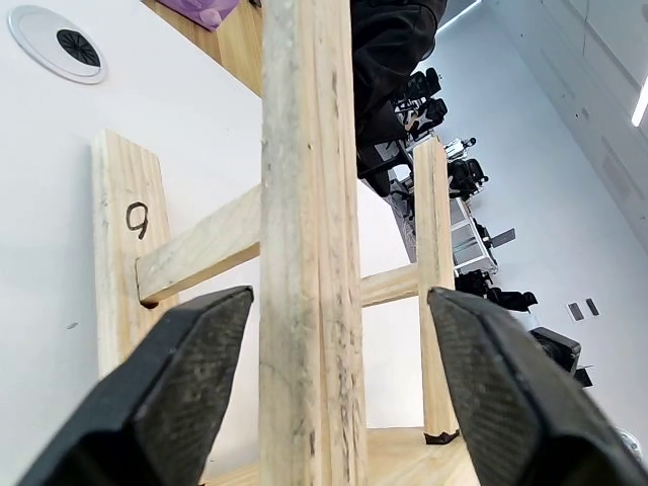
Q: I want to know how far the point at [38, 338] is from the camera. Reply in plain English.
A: The point at [38, 338] lies at roughly 14.9 centimetres from the camera.
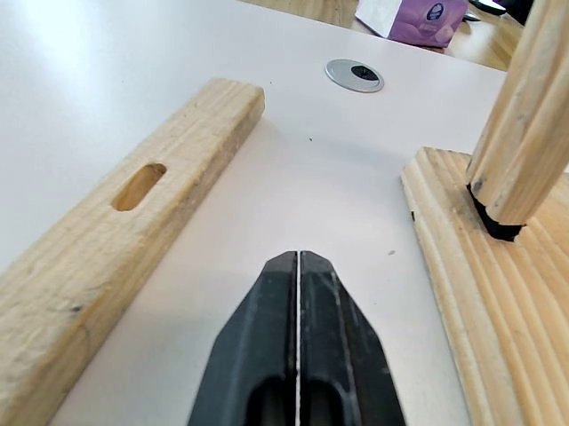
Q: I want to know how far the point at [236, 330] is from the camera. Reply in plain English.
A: The point at [236, 330] lies at roughly 6.2 centimetres from the camera.
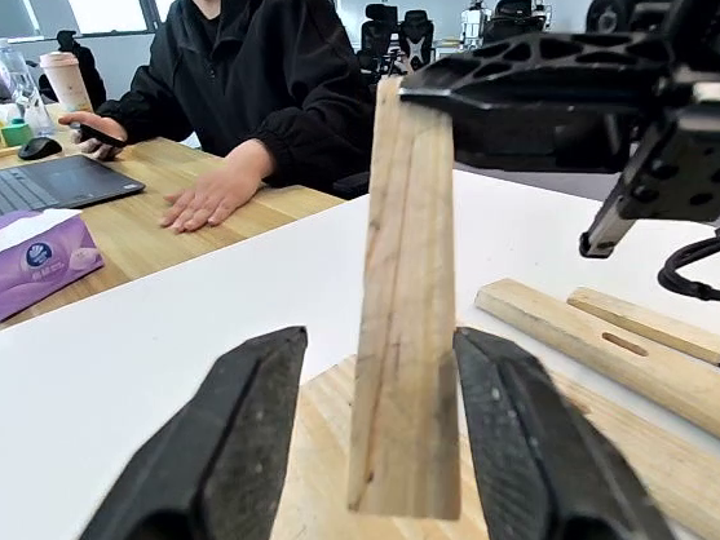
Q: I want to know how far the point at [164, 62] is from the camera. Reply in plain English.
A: The point at [164, 62] lies at roughly 90.7 centimetres from the camera.
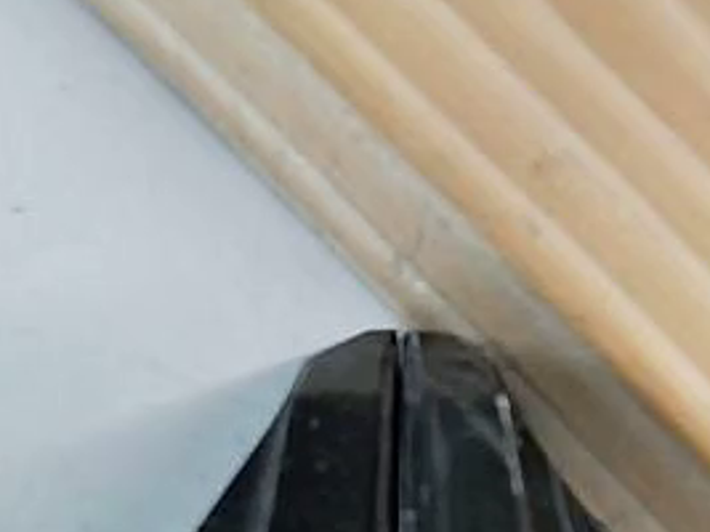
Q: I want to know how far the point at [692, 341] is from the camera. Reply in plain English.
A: The point at [692, 341] lies at roughly 7.8 centimetres from the camera.
